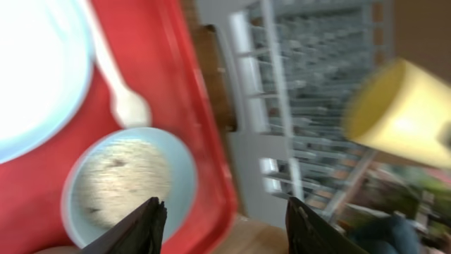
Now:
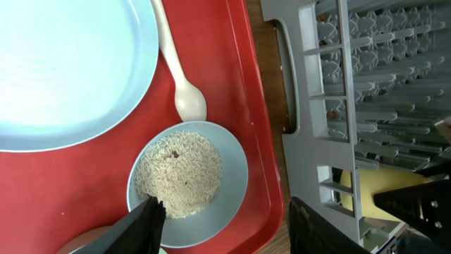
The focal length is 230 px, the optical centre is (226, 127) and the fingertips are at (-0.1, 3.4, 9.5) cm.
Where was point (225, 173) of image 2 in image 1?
[173, 176]
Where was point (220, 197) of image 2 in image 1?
[171, 201]
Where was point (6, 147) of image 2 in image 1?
out of view
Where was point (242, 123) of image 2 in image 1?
[187, 126]
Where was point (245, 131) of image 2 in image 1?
[191, 133]
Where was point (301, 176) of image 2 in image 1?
[248, 169]
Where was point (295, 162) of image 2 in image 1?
[241, 158]
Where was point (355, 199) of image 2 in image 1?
[294, 185]
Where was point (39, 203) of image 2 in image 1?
out of view
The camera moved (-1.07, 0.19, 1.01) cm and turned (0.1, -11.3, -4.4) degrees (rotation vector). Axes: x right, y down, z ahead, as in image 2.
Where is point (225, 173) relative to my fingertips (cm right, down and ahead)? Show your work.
Same point in image 1: (173, 176)
Lens distortion: small
Corrected for the turn = (173, 176) rotated by (-0.1, 11.3, 4.4) degrees = (216, 173)
Disparity in x = 216 - 225 = -9 px, too small to triangulate
Depth ≈ 26.4 cm
Right of the camera = (x - centre x) × depth / focal length = (225 - 226) × 26.4 / 230 = -0.1 cm
Down from the camera = (y - centre y) × depth / focal length = (173 - 127) × 26.4 / 230 = 5.3 cm
From the fingertips = (right, down, depth) - fingertips = (-0.1, 5.3, 26.4) - (-0.1, 3.4, 9.5) = (0.0, 1.9, 16.9) cm
Would the fingertips close on that exact spot? no
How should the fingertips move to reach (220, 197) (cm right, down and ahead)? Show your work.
Same point in image 1: (171, 201)
Lens distortion: small
Corrected for the turn = (171, 201) rotated by (-0.1, 11.3, 4.4) degrees = (212, 197)
Disparity in x = 212 - 220 = -8 px, too small to triangulate
Depth ≈ 25.8 cm
Right of the camera = (x - centre x) × depth / focal length = (220 - 226) × 25.8 / 230 = -0.7 cm
Down from the camera = (y - centre y) × depth / focal length = (197 - 127) × 25.8 / 230 = 7.9 cm
From the fingertips = (right, down, depth) - fingertips = (-0.7, 7.9, 25.8) - (-0.1, 3.4, 9.5) = (-0.6, 4.5, 16.3) cm
Would the fingertips close on that exact spot? no
